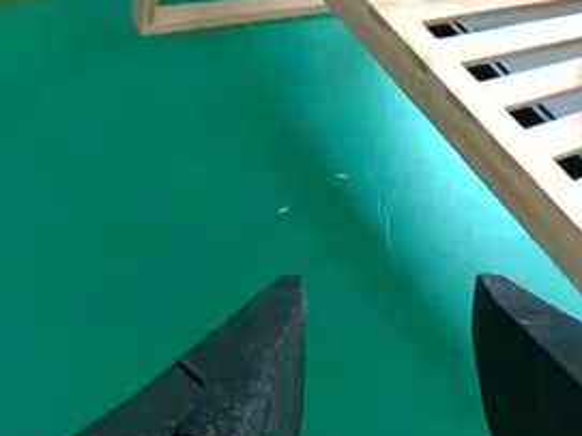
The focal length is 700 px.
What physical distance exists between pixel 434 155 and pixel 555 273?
0.387 ft

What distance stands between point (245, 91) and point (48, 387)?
0.251m

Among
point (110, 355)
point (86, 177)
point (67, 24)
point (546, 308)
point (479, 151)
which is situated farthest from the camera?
point (67, 24)

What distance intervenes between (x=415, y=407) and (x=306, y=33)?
323 millimetres

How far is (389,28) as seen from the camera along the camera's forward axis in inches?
10.95

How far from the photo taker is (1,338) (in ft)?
1.114

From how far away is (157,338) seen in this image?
35.6cm

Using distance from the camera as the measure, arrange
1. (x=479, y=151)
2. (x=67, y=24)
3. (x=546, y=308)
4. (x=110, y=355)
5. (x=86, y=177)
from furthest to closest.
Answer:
(x=67, y=24) → (x=86, y=177) → (x=110, y=355) → (x=479, y=151) → (x=546, y=308)

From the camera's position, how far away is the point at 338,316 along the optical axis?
389mm

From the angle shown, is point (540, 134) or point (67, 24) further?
point (67, 24)

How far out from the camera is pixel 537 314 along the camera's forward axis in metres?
0.090

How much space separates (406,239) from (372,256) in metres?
0.030

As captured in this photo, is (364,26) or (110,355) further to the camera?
(110,355)

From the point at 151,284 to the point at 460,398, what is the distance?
175mm

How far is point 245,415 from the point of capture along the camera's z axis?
0.065 meters

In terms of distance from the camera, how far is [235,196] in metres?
0.430

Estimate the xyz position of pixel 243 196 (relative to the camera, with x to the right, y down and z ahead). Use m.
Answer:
(-0.028, -0.013, 0.432)

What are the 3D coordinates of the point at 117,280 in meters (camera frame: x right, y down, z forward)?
(-0.090, 0.032, 0.373)

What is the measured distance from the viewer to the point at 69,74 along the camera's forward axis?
0.469m

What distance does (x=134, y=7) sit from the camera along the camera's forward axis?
50.9 cm

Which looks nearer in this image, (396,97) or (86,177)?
(86,177)

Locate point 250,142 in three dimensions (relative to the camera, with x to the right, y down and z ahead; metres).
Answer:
(-0.026, -0.050, 0.463)
